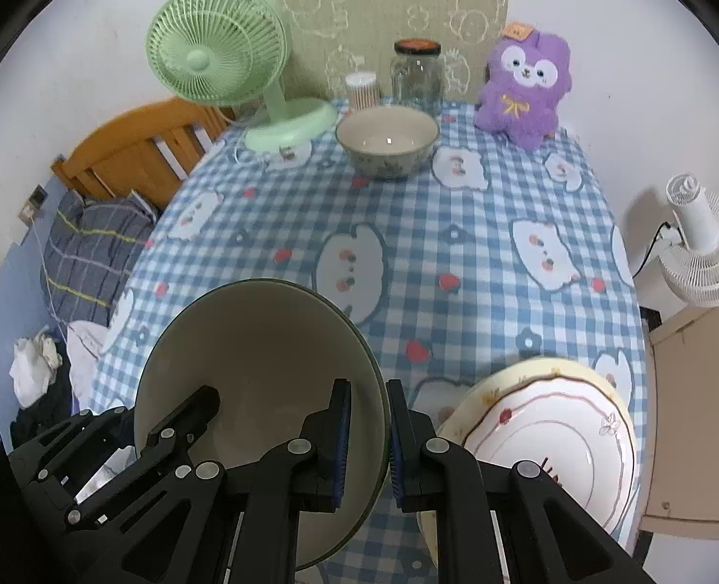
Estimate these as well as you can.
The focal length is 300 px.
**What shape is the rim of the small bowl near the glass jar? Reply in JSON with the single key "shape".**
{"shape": "round"}

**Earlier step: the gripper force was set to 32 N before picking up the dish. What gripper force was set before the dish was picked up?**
The gripper force was set to 32 N.

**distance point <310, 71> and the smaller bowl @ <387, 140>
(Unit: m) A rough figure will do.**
0.28

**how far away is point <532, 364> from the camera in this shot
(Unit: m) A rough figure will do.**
0.20

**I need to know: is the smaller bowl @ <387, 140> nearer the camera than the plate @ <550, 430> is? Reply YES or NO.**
NO

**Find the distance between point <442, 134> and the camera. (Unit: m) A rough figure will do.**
0.41

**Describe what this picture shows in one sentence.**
A black gripper holds a large bowl-like dish over a table with a blue and white checked tablecloth, where there are stacked plates, a small bowl, a glass jar, a green fan and a purple plush toy.

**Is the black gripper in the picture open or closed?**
The gripper is closed on the rim of a large bowl-like dish.

